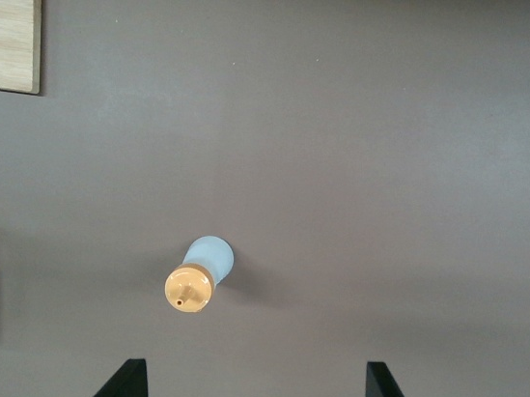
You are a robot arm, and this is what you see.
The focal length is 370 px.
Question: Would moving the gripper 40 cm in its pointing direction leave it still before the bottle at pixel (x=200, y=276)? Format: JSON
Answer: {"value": false}

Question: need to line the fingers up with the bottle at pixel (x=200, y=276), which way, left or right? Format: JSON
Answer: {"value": "left"}

